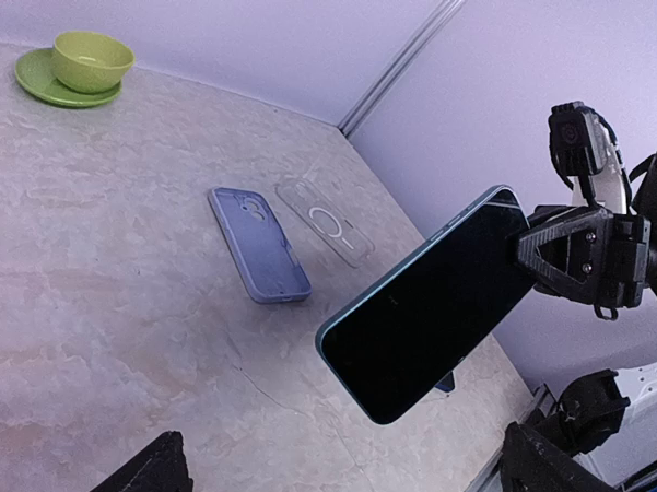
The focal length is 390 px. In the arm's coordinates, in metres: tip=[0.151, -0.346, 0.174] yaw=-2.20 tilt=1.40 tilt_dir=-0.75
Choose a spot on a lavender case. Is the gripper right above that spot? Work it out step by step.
Lavender case: pixel (257, 246)
Going straight down, the gripper lands: below the image
Offset right in the image ~ 0.007 m
Offset up in the image ~ 0.284 m
Image right, in the arm's axes = (cos(yaw), sin(yaw)) = (cos(-2.20), sin(-2.20)) = (-0.589, -0.808)
Image up, in the arm's axes = (-sin(yaw), cos(yaw)) = (0.808, -0.589)
Move = offset right * image right + offset up * image up = 0.007 * (-0.589, -0.808) + 0.284 * (0.808, -0.589) = (0.225, -0.173) m
Goal = tip + move = (0.151, -0.346) + (0.225, -0.173) = (0.376, -0.519) m
Distance to move = sqrt(0.225**2 + (-0.173)**2) = 0.284 m
Lined up (within 0.02 m)? 0.284 >= 0.02, so no
